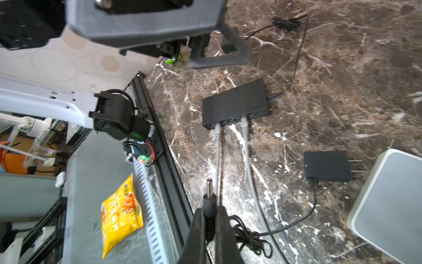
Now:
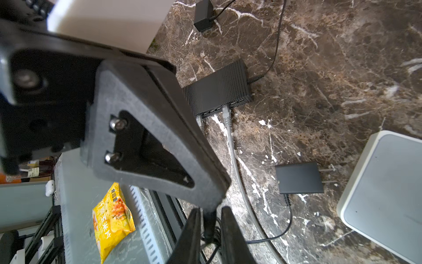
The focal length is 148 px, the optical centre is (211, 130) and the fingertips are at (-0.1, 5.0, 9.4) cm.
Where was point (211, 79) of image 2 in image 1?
[232, 92]
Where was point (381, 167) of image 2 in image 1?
[390, 181]
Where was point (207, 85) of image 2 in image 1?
[228, 97]
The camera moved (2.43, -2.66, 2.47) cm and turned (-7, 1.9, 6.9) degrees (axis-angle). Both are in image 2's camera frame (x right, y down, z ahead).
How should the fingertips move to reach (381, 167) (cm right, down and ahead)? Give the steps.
Match in image 1: (390, 181)
Lens distortion: small
Corrected for the turn = (390, 181) rotated by (7, -1.9, -6.9) degrees = (378, 140)
Parallax in y = 140 - 167 = -27 px
Pixels from centre = 140 - 130 = 10 px
Depth = (focal length * move down - pixels from centre * move ahead) / parallax = (148 * (-2.66) - 10 * 2.47) / (-27) = (-393.68 - 24.7) / (-27) = -418.38 / (-27) = 15.5 cm
Right of the camera ~ 17.9 cm
Down from the camera ~ 3.6 cm
Offset = (right, down, depth) - fingertips = (17.9, 3.6, 15.5) - (-0.1, 5.0, 9.4) = (18.0, -1.4, 6.1) cm
Is that point where the fingertips would close? no
